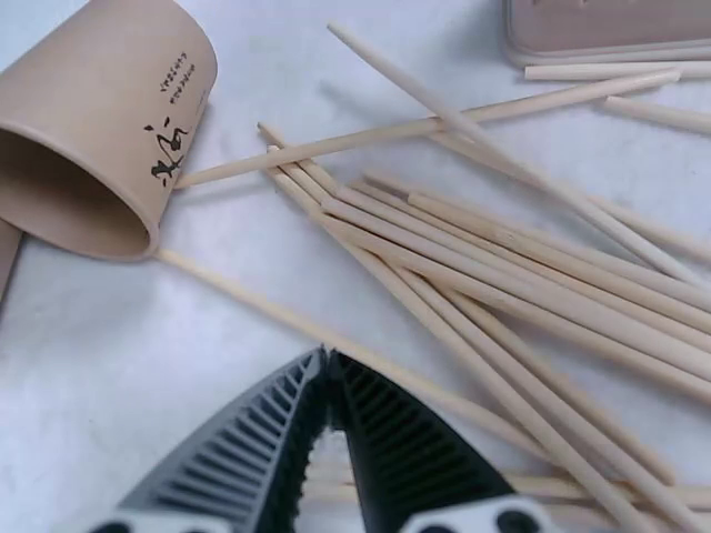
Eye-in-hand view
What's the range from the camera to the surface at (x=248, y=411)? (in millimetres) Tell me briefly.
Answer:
105 mm or so.
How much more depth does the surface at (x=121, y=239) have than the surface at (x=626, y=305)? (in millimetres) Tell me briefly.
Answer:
by 43 mm
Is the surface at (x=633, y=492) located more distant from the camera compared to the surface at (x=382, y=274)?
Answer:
No.
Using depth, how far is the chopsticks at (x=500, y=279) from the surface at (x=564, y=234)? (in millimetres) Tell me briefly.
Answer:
Somewhere around 28 mm.
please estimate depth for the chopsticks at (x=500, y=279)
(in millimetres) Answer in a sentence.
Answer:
The chopsticks at (x=500, y=279) sit about 163 mm away.
